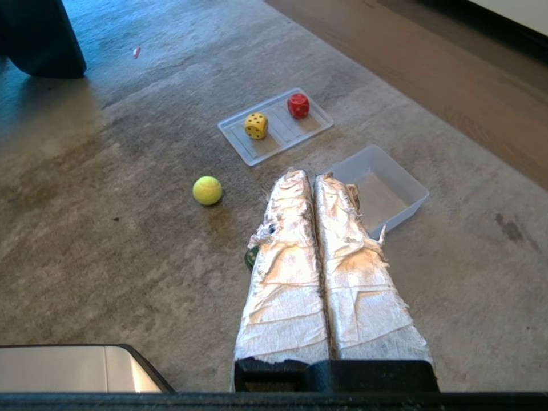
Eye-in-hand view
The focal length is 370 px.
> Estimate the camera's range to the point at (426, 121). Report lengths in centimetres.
~97.8 centimetres
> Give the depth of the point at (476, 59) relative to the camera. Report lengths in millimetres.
~1123 millimetres
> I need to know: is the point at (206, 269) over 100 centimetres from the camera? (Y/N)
N
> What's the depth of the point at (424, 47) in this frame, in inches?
~46.0 inches
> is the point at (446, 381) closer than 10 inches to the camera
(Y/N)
N
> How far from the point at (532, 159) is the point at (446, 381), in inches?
~23.5 inches
